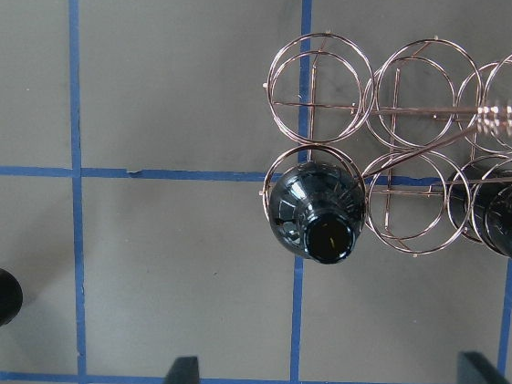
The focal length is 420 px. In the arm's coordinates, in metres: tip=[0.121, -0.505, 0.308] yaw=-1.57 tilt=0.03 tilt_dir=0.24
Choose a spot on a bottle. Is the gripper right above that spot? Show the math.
Bottle: at (315, 233)
Where the gripper would land: (308, 241)
Offset right in the image ≈ -0.002 m
Offset up in the image ≈ 0.043 m
Image right, in the arm's axes = (cos(yaw), sin(yaw)) = (cos(-1.57), sin(-1.57)) = (0.001, -1.000)
Image up, in the arm's axes = (-sin(yaw), cos(yaw)) = (1.000, 0.001)
Move = offset right × image right + offset up × image up = -0.002 × (0.001, -1.000) + 0.043 × (1.000, 0.001) = (0.043, 0.002) m
New position = tip + move = (0.121, -0.505) + (0.043, 0.002) = (0.164, -0.503) m
Length of the move = √(0.043² + 0.002²) = 0.043 m
Lined up (within 0.02 m)? 0.043 ≥ 0.02, so no
